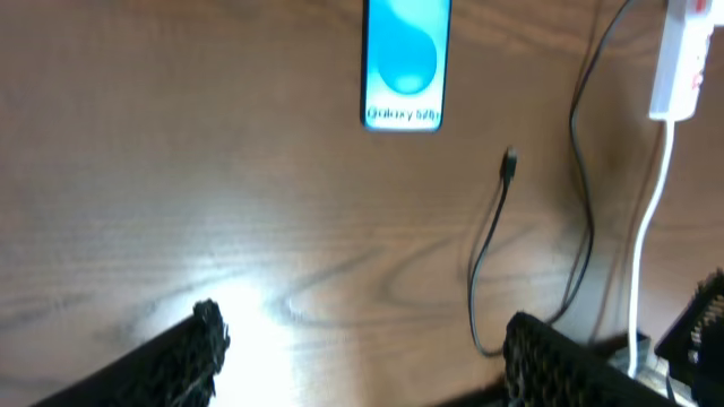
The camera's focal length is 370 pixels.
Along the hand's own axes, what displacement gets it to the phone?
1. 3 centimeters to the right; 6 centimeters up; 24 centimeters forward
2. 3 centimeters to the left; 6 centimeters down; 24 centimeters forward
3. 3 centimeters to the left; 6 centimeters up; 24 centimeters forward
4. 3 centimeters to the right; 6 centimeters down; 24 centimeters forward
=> 1.
